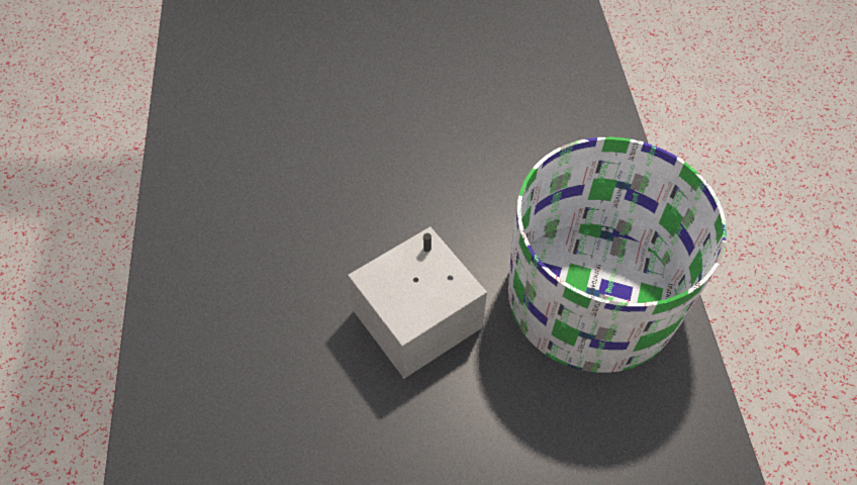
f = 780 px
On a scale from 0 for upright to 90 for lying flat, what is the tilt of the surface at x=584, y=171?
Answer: approximately 1 degree
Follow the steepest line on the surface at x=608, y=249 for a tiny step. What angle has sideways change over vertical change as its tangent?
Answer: approximately 90 degrees
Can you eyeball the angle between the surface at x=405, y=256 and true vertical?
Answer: approximately 90 degrees
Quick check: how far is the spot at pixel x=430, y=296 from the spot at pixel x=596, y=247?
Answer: approximately 7.9 inches
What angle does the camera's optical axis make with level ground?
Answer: approximately 56 degrees
